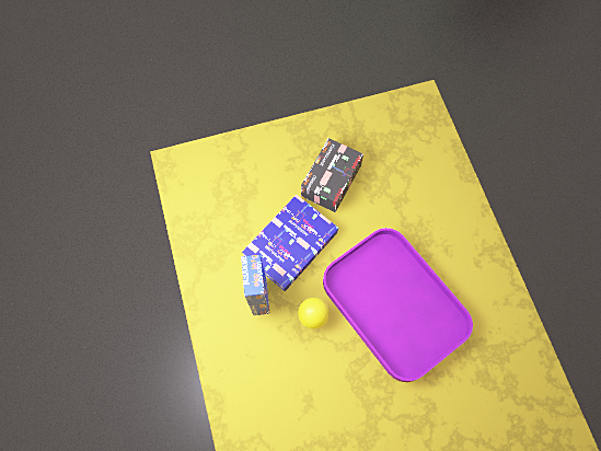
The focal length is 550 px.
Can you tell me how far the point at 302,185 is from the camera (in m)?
1.27

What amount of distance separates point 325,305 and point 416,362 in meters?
0.23

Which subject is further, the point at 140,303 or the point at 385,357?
the point at 140,303

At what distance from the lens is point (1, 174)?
2.08m

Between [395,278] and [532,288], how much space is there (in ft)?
2.91

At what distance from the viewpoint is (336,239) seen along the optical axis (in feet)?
4.22

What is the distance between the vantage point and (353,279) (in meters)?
1.25

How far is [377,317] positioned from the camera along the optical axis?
1.22 meters

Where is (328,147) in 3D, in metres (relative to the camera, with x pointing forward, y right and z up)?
(1.301, 0.067, 0.185)

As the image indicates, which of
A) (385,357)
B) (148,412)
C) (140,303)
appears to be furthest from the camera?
(140,303)

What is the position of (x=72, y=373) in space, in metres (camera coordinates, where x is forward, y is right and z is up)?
(1.817, -0.748, -0.488)

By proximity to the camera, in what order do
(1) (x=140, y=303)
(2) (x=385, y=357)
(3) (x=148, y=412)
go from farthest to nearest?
(1) (x=140, y=303) → (3) (x=148, y=412) → (2) (x=385, y=357)

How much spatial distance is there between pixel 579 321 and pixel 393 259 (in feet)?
3.21

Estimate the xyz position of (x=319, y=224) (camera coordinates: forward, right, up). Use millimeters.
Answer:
(1266, 43, 1)

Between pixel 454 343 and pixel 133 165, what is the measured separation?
4.592ft

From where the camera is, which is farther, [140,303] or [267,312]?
[140,303]

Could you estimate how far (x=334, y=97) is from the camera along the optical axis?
2.18 meters

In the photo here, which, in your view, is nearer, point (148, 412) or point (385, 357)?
point (385, 357)

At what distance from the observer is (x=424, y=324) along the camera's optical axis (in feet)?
3.97

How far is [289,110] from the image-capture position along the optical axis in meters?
2.17

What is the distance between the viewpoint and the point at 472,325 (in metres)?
1.18

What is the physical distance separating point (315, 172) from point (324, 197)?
2.55 inches

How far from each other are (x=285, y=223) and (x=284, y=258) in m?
0.08
